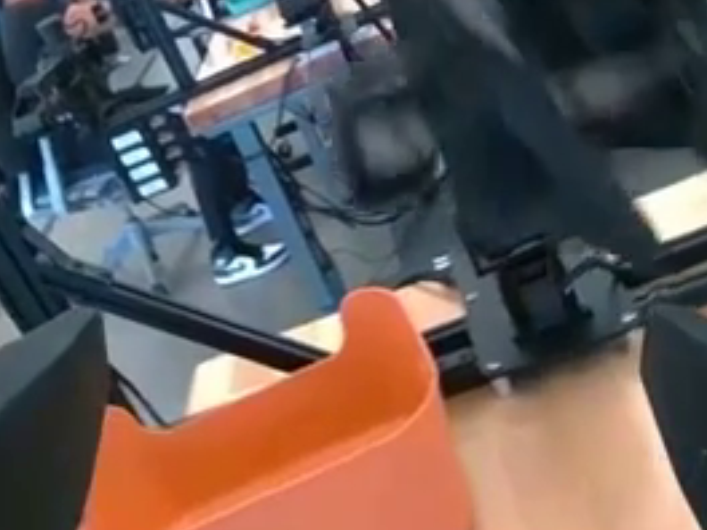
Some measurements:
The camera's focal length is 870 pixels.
How far back from the spot at 143,410 is the spot at 298,14 along the optical axis? -> Around 126.4 cm deeper.
How far away does the spot at 491,483 sit from the point where this was shot? -> The spot at 491,483 sits about 60.2 cm away.
Which is nearer in depth, the spot at 686,351 or the spot at 220,132? -> The spot at 686,351, it seems.
